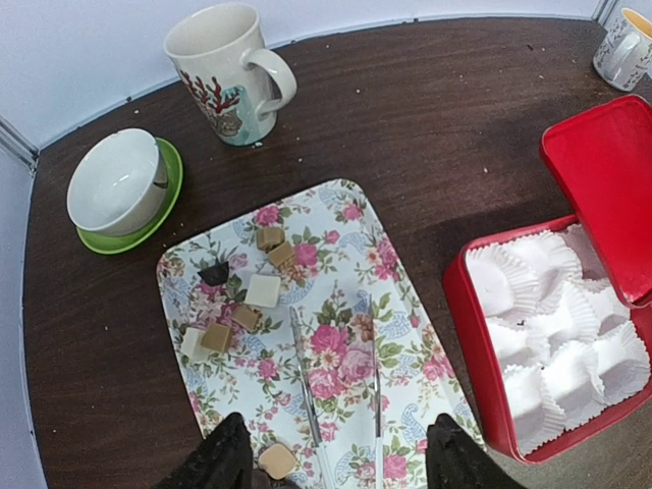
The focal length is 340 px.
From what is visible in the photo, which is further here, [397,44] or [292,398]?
[397,44]

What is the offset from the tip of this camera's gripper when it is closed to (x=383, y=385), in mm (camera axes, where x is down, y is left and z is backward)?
(56, -39, -176)

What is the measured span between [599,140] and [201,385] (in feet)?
1.46

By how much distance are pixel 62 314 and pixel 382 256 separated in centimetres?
36.2

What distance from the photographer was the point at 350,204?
32.8 centimetres

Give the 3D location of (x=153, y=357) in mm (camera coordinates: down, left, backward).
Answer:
(98, 174, -287)

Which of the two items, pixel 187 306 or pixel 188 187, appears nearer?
pixel 187 306

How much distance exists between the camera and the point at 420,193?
333 mm

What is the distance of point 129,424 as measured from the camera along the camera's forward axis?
264 mm

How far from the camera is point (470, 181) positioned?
33.6 centimetres

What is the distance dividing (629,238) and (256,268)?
1.145 ft

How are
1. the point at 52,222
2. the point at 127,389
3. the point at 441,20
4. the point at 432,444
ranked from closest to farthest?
the point at 432,444
the point at 127,389
the point at 52,222
the point at 441,20

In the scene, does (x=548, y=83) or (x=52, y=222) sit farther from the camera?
(x=548, y=83)

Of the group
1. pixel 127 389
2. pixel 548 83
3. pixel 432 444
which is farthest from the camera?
pixel 548 83

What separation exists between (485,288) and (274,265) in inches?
7.46

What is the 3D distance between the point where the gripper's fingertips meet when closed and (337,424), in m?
0.19

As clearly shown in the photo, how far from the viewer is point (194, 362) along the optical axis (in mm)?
281

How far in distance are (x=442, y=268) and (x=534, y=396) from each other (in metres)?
0.14

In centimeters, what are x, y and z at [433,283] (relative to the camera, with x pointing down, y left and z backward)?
(2.6, -8.9, -30.1)

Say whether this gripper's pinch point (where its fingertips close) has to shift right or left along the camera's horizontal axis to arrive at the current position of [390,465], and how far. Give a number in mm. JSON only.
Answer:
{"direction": "right", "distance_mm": 45}

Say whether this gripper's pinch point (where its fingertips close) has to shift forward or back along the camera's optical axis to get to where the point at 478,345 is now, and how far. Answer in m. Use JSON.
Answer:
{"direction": "forward", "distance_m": 0.147}

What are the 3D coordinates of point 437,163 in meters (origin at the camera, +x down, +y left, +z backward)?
(-0.097, -0.108, -0.345)

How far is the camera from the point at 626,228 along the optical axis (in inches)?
9.27

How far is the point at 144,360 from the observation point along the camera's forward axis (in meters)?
0.29

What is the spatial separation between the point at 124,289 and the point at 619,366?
51.4cm

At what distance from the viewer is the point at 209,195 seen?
345 mm

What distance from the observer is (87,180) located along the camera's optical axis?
0.30 metres
